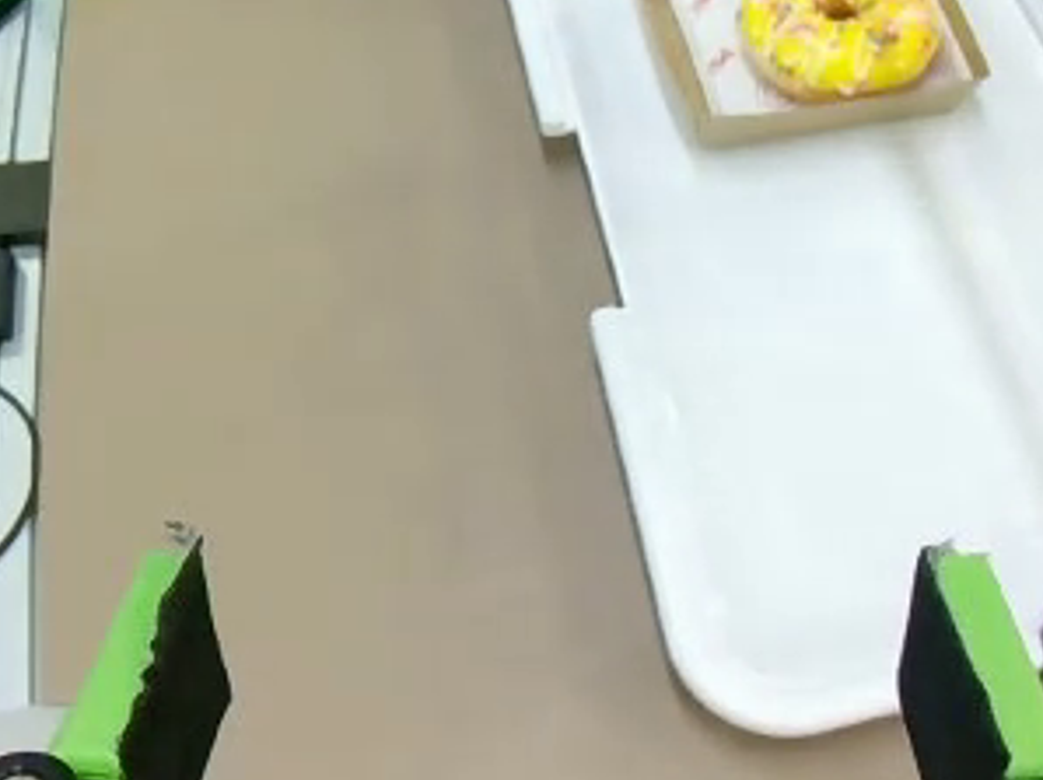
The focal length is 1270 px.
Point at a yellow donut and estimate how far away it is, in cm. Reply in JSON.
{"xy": [841, 26], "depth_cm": 57.3}
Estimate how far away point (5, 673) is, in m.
0.607
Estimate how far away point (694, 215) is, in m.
0.550
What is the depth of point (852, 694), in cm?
41.2
